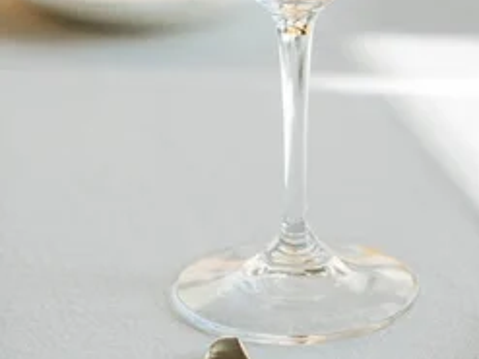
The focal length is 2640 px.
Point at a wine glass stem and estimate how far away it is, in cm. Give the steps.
Pixel: (295, 140)
Edge pixels: (295, 22), (299, 262)
Size in the image = √((299 - 295)² + (262 - 22)²) = 240 px
Physical size ≈ 7.9 cm
Distance from the camera = focal length · physical size / size in the image = 2640 · 7.9 / 240 = 86.9 cm
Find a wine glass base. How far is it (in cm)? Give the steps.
Pixel: (293, 295)
Edge pixels: (173, 299), (415, 293)
Size in the image = √((415 - 173)² + (299 - 293)²) = 242 px
Physical size ≈ 7.9 cm
Distance from the camera = focal length · physical size / size in the image = 2640 · 7.9 / 242 = 86.2 cm
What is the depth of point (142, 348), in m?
0.832
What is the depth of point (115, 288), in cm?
87.5
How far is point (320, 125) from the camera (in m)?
1.032
